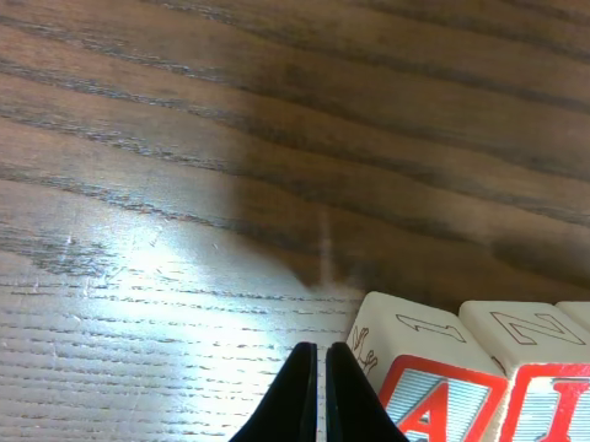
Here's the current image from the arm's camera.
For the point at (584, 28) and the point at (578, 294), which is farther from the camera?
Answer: The point at (578, 294)
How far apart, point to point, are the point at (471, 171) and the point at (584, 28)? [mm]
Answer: Around 44 mm
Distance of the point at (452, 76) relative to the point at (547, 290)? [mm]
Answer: Around 71 mm
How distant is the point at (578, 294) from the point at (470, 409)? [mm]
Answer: Around 58 mm
